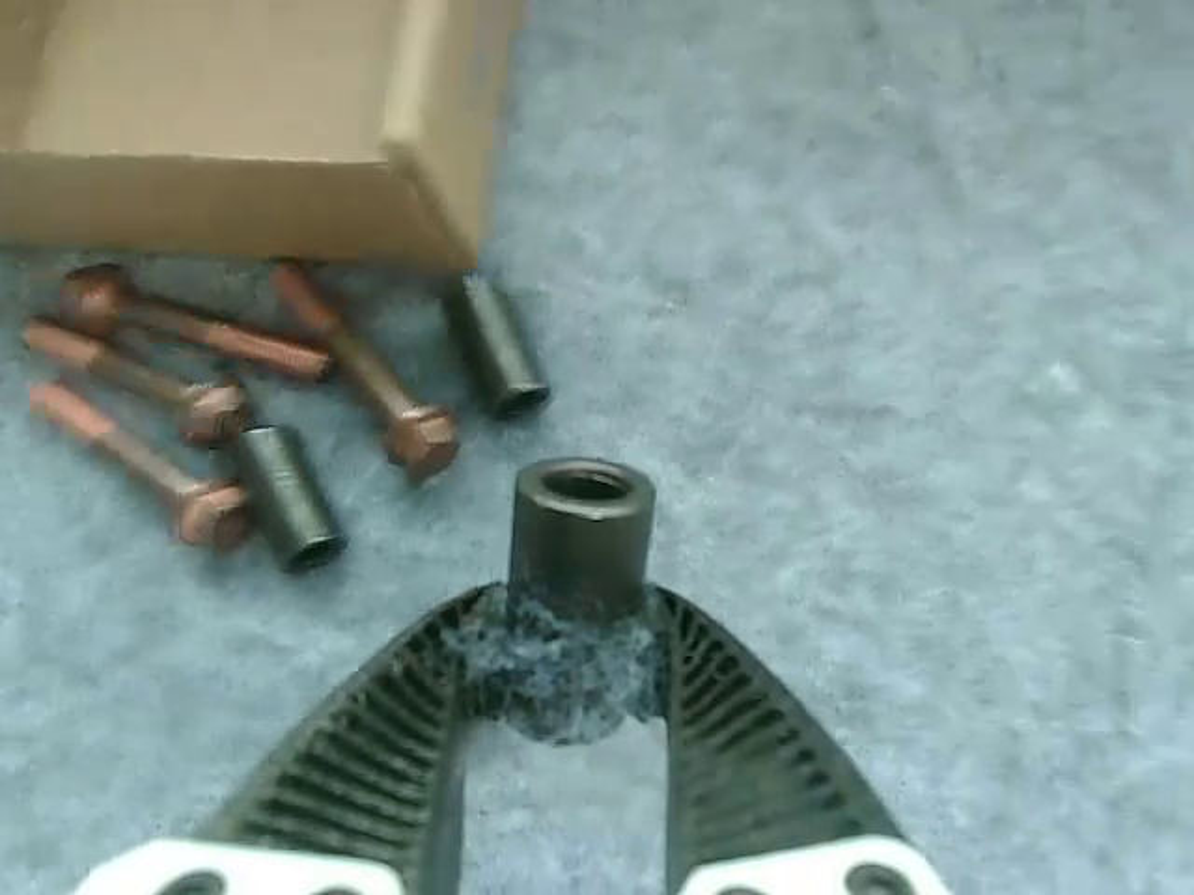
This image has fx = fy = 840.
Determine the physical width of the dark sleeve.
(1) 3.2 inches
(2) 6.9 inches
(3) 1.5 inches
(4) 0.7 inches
4
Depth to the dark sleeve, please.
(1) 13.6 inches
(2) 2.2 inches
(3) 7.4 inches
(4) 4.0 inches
4
